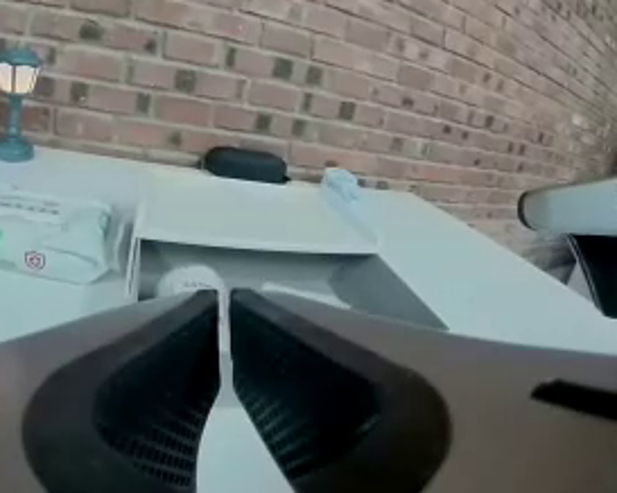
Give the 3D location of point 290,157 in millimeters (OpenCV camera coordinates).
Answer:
(-35, -189, 723)

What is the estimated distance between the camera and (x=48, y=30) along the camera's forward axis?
37.6cm

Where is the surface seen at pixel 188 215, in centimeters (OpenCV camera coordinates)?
(-10.6, -2.4, 29.7)

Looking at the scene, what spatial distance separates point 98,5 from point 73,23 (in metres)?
0.055

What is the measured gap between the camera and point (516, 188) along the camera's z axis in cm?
125.4

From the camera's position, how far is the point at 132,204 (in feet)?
1.406

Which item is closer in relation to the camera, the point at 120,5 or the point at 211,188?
the point at 211,188

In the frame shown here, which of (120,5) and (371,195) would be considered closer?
(120,5)

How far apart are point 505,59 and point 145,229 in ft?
3.683

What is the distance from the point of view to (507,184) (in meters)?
1.205

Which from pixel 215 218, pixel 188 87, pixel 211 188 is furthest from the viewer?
pixel 188 87

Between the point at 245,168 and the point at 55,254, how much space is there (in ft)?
1.385

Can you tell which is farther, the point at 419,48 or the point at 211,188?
the point at 419,48

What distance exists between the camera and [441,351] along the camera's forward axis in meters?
0.083

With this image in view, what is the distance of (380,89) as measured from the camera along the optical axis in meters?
0.745

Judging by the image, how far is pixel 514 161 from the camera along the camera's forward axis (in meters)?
1.165

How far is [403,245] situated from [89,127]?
583 mm

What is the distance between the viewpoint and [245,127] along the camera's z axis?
64.0cm

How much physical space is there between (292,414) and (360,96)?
2.442 ft

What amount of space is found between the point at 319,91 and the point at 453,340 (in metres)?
0.679

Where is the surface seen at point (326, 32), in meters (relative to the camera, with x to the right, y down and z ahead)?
(0.056, -0.426, 0.612)

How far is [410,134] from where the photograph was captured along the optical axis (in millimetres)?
857

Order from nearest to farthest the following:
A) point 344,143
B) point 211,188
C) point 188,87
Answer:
point 211,188 → point 188,87 → point 344,143
